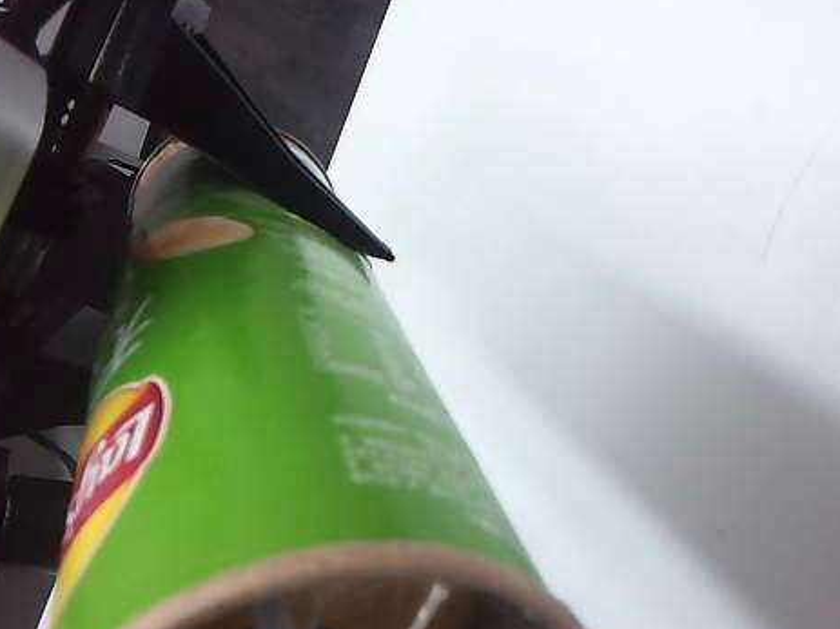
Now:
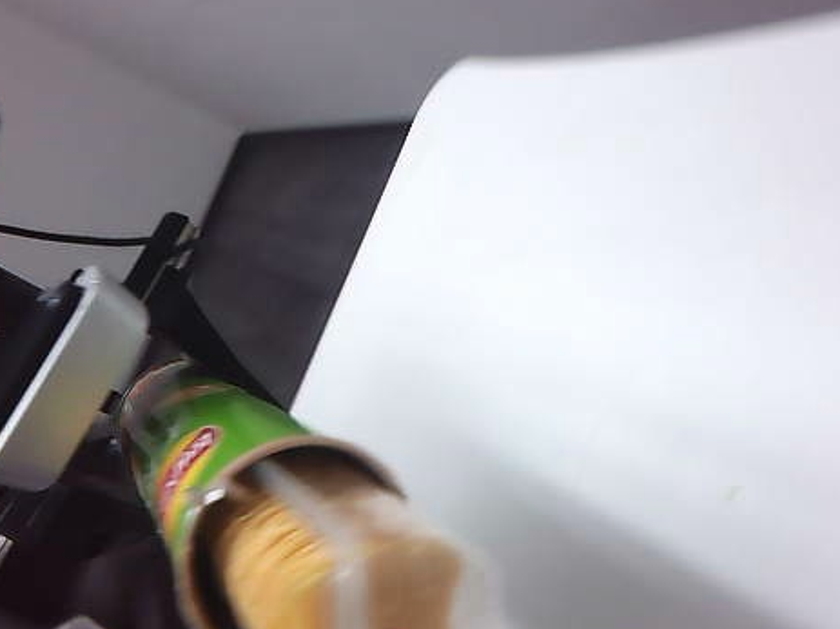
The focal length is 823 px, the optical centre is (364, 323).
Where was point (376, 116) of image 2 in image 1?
out of view
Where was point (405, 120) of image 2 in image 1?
out of view
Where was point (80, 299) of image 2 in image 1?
moved
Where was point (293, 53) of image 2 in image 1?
out of view
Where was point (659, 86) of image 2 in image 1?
out of view
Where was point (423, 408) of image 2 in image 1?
[516, 141]
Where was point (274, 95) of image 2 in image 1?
out of view
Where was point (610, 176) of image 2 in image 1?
out of view
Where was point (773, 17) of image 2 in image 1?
out of view
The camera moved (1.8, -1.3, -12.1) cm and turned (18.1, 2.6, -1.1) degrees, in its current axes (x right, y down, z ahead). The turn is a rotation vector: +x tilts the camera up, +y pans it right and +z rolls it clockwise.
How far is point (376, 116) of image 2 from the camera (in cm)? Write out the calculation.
In image 1: out of view, so can't triangulate
Depth ~ 204.8 cm
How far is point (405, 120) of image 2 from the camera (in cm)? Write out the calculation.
In image 1: out of view, so can't triangulate
Depth ~ 201.9 cm
